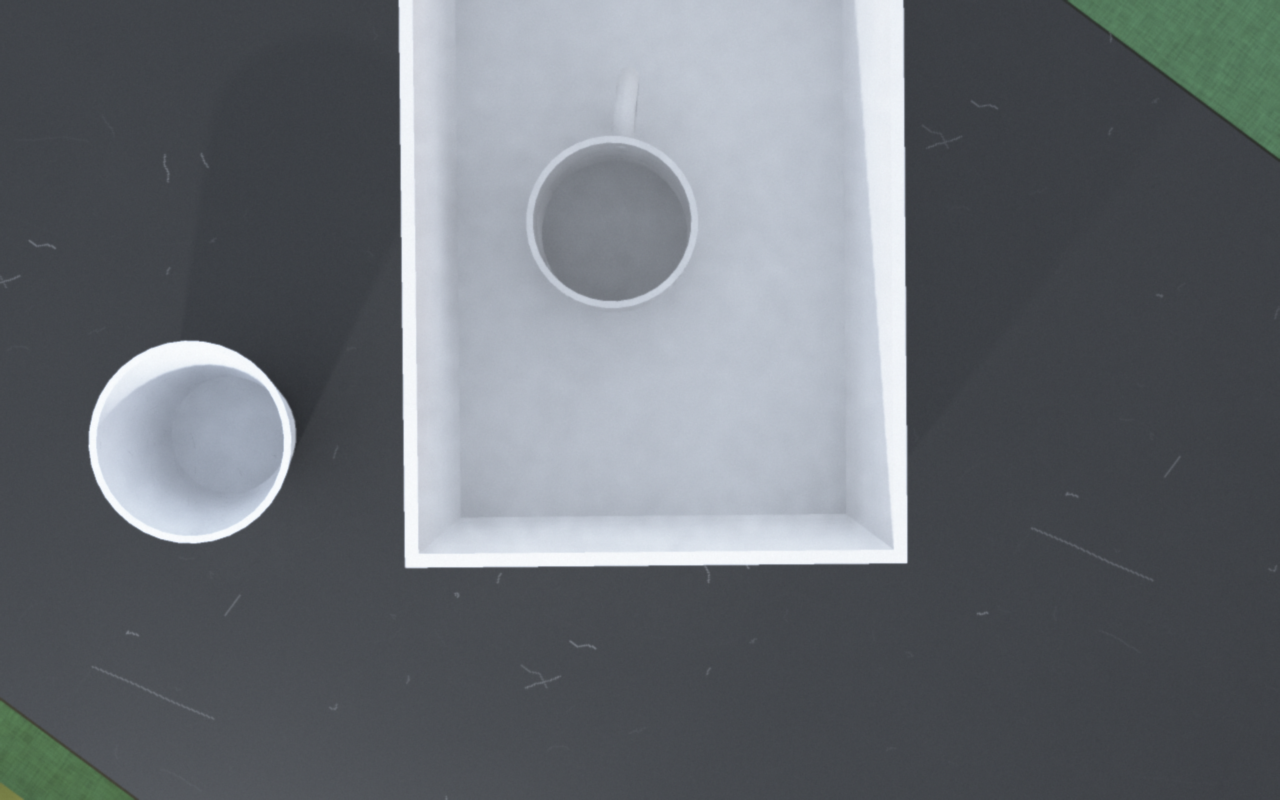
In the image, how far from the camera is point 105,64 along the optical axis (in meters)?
1.143

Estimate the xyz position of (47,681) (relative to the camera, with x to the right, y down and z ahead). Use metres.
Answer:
(-0.293, 0.139, 1.148)

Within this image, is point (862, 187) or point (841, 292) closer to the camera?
point (862, 187)

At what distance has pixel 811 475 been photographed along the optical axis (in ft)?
3.751

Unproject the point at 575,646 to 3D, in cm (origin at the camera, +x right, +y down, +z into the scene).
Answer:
(-3.2, 12.2, 114.8)

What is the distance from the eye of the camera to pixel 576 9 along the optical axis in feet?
3.739

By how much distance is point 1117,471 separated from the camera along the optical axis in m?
1.146

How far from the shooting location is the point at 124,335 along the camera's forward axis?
1145mm

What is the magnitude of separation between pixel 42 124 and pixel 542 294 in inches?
10.23

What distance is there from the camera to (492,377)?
1143mm

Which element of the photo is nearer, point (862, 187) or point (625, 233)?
point (862, 187)

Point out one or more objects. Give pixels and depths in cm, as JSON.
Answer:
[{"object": "mug", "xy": [613, 216], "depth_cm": 113.7}]

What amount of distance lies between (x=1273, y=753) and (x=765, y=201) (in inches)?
14.58

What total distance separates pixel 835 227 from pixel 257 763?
1.275 feet

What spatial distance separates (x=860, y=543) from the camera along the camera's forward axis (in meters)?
0.960

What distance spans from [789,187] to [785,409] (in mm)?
109

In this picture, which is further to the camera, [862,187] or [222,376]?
[222,376]

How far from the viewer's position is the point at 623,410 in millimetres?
1143
